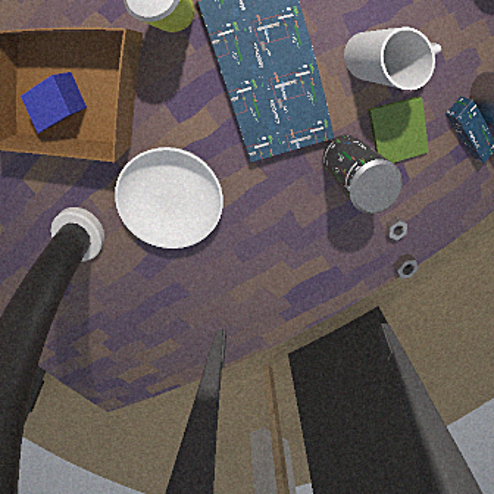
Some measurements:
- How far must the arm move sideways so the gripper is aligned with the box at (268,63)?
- It comes to 0.1 inches to the left.
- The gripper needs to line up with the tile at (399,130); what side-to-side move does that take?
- From here, 7.5 inches to the right.
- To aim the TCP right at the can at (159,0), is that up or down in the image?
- Up.
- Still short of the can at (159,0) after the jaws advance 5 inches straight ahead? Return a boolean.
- True
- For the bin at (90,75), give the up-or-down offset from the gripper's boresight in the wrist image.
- Should be 2.9 inches up.
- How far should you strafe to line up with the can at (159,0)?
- Roughly 4.0 inches to the left for the can at (159,0).
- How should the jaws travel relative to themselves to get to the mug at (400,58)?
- 6.6 inches to the right, 3.8 inches up and 12.7 inches forward to reach the mug at (400,58).
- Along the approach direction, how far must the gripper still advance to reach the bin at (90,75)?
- The bin at (90,75): 13.0 inches.
